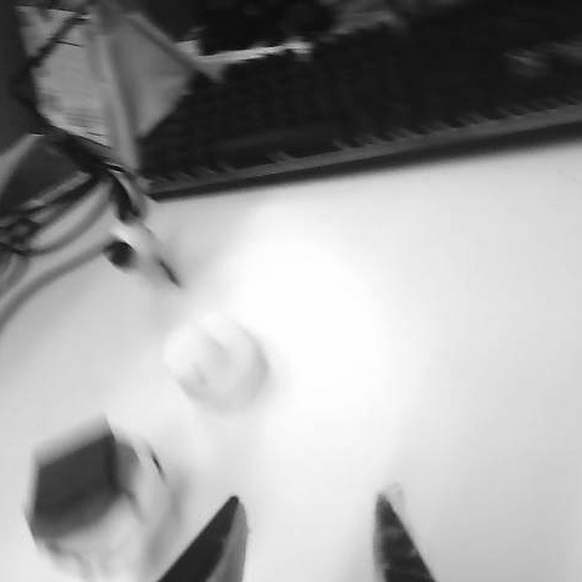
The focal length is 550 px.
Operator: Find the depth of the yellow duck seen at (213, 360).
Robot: Approximately 0.277 m.
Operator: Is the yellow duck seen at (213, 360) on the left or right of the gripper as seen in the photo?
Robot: Left.
